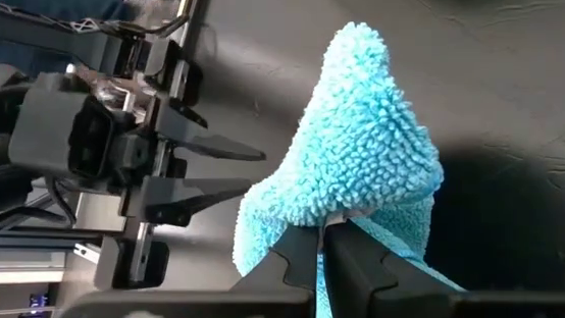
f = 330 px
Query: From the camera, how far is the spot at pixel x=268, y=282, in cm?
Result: Around 6.0cm
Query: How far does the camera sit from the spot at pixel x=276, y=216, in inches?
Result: Around 3.7in
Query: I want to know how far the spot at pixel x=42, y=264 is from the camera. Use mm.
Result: Around 4932mm
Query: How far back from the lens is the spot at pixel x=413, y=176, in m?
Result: Around 0.092m
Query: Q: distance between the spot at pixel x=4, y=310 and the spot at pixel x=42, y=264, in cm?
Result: Around 69.2cm
